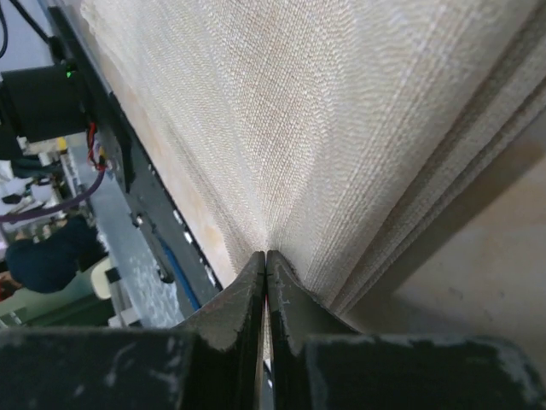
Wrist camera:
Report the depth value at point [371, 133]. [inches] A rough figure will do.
3 inches
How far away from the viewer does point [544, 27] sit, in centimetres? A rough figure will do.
5 centimetres
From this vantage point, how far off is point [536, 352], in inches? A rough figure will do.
3 inches
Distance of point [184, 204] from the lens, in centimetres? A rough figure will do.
24 centimetres
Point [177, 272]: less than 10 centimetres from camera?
No
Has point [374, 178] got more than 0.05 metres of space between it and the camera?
Yes
